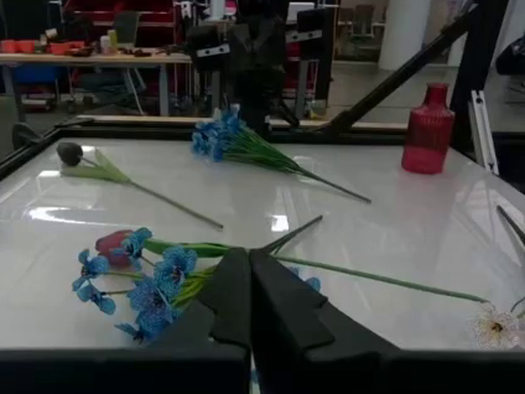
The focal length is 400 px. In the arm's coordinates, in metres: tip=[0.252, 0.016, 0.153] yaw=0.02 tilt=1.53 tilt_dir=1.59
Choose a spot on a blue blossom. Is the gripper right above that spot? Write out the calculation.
Blue blossom: pixel (176, 267)
Spot straight below the gripper: below the image
Error right in the image ≈ -0.037 m
Error up in the image ≈ 0.145 m
Image right, in the arm's axes = (cos(yaw), sin(yaw)) = (cos(0.02), sin(0.02)) = (1.000, 0.020)
Image up, in the arm's axes = (-sin(yaw), cos(yaw)) = (-0.020, 1.000)
Move = error right × image right + error up × image up = -0.037 × (1.000, 0.020) + 0.145 × (-0.020, 1.000) = (-0.040, 0.144) m
Target = tip + move = (0.252, 0.016) + (-0.040, 0.144) = (0.212, 0.160) m
Length of the move = √((-0.040)² + 0.144²) = 0.149 m
Lined up (within 0.02 m)? 0.149 ≥ 0.02, so no
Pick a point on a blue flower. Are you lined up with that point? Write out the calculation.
Blue flower: pixel (87, 294)
Spot straight below the gripper: below the image
Error right in the image ≈ -0.110 m
Error up in the image ≈ 0.166 m
Image right, in the arm's axes = (cos(yaw), sin(yaw)) = (cos(0.02), sin(0.02)) = (1.000, 0.020)
Image up, in the arm's axes = (-sin(yaw), cos(yaw)) = (-0.020, 1.000)
Move = error right × image right + error up × image up = -0.110 × (1.000, 0.020) + 0.166 × (-0.020, 1.000) = (-0.113, 0.164) m
Target = tip + move = (0.252, 0.016) + (-0.113, 0.164) = (0.139, 0.180) m
Length of the move = √((-0.113)² + 0.164²) = 0.199 m
Lined up (within 0.02 m)? 0.199 ≥ 0.02, so no
